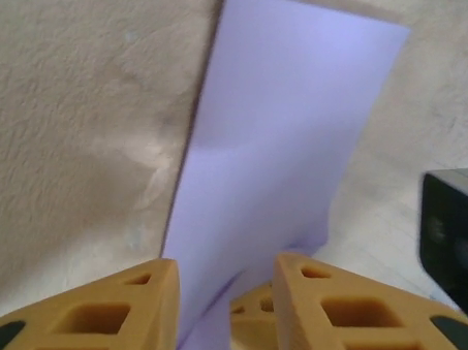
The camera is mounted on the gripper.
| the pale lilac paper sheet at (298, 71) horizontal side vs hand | right |
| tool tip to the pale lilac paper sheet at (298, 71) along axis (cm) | 5.0 |
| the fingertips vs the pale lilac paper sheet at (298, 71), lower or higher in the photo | lower |
